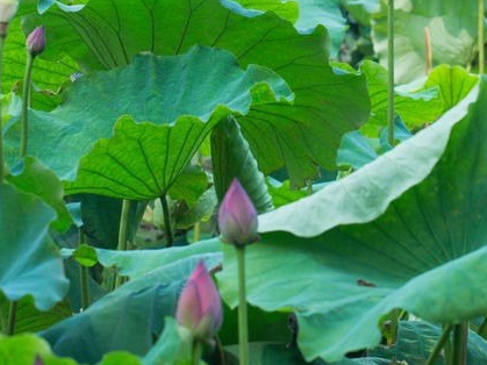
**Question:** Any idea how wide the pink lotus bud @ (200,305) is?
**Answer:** about 0.05 m

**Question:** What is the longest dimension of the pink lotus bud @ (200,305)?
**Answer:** about 0.09 m

